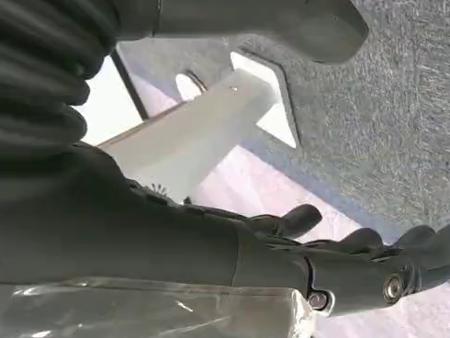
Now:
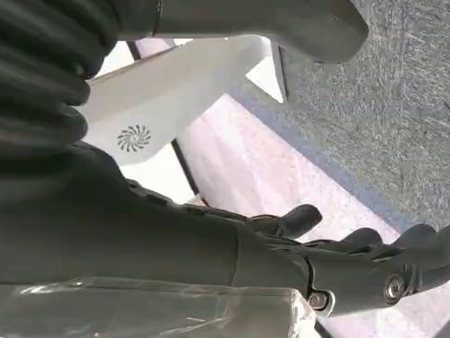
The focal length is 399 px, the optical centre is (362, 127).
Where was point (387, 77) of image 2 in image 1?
[402, 111]
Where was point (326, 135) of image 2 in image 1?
[343, 176]
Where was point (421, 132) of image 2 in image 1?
[443, 163]
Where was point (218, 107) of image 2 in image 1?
[230, 159]
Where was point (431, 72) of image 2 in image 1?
[448, 101]
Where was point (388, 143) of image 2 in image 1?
[409, 178]
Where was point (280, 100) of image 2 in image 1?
[293, 145]
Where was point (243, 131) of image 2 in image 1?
[256, 180]
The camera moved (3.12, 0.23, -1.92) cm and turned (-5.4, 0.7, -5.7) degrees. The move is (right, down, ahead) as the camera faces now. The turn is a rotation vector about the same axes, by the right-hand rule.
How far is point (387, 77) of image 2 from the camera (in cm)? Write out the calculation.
In image 1: (402, 111)
Lens distortion: small
Corrected for the turn = (402, 111) rotated by (5.4, -0.7, 5.7) degrees = (401, 77)
Disparity in x = 401 - 387 = 14 px
Pixels from centre = 401 - 362 = 39 px
Depth = (focal length × move right - pixels from centre × move ahead) / disparity = (399 × 3.12 - 39 × (-1.92)) / 14 = (1244.88 - (-74.88)) / 14 = 1319.76 / 14 = 94.3 cm
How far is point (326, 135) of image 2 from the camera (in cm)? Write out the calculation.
In image 1: (343, 176)
Lens distortion: small
Corrected for the turn = (343, 176) rotated by (5.4, -0.7, 5.7) degrees = (335, 136)
Disparity in x = 335 - 326 = 9 px, too small to triangulate
Depth by eye ≈ 131.8 cm
